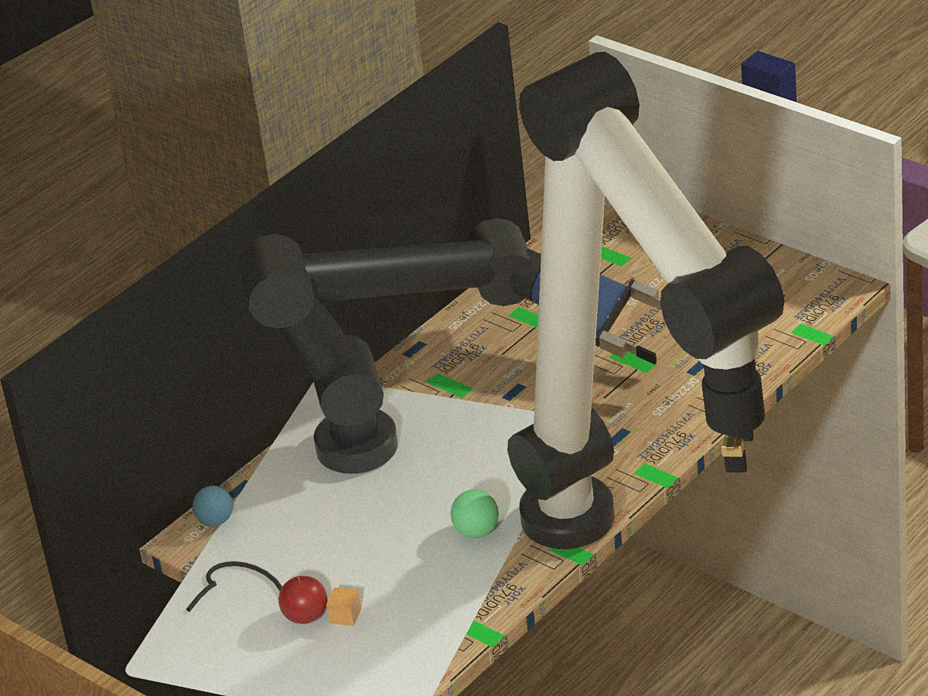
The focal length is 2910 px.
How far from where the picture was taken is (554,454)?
3.895 m

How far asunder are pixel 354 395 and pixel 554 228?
1.904 ft

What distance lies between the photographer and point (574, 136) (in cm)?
345.3

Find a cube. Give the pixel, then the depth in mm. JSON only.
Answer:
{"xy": [343, 606], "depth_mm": 3883}

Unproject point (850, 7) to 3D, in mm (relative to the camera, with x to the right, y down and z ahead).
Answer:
(867, -764, 6521)

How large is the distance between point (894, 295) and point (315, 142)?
1.446m

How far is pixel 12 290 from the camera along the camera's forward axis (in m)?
5.974

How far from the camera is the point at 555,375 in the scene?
379.6 centimetres

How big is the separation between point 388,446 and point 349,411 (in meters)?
0.096

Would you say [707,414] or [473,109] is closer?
[707,414]

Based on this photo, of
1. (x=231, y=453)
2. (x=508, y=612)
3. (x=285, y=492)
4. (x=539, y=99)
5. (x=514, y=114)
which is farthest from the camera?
(x=514, y=114)

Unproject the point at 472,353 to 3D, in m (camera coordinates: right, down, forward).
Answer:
(0.012, 0.008, 4.356)

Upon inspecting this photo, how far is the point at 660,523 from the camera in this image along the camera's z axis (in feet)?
16.681

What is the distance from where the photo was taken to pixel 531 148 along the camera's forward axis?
6.196 metres

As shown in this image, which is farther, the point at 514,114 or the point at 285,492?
the point at 514,114

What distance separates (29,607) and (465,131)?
123.0 cm

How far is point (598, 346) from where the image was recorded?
4.336 m

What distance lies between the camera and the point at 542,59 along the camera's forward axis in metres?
6.480
